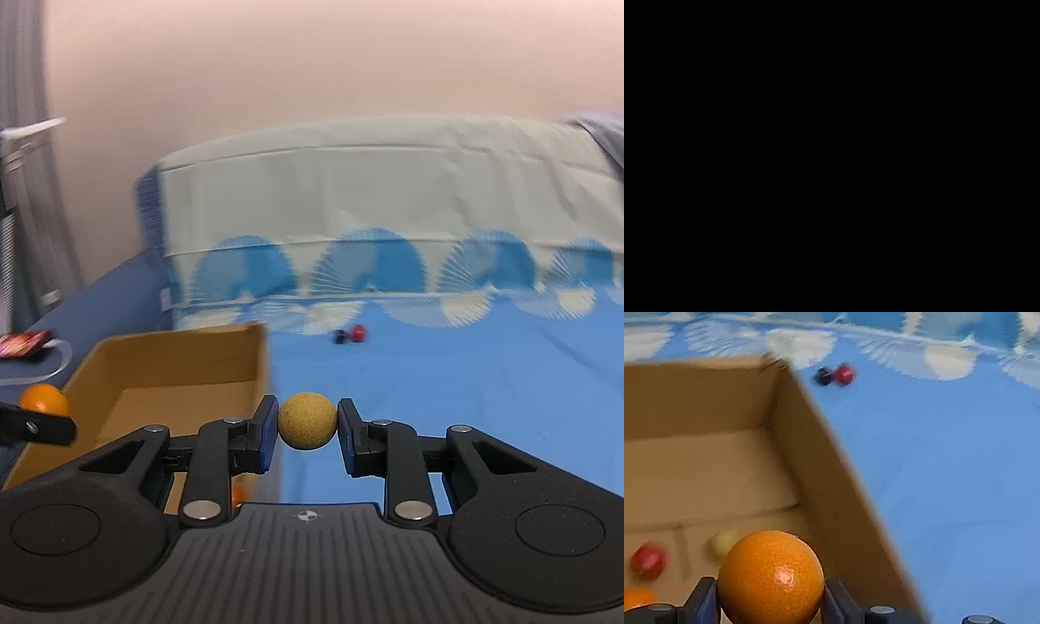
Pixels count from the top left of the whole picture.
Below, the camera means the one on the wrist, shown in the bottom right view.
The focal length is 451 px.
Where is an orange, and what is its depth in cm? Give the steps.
Pixel: (770, 585)
Endpoints: (717, 589), (824, 581)
Span in pixels = sqrt((824 - 717)**2 + (589 - 581)**2) = 107 px
Actual span ~ 3.4 cm
Depth = focal length * actual span / span in pixels = 451 * 3.4 / 107 = 14.3 cm
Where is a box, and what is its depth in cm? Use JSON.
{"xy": [658, 404], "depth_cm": 49.1}
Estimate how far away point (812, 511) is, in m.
0.46
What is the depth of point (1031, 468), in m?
0.62
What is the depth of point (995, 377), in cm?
80.0
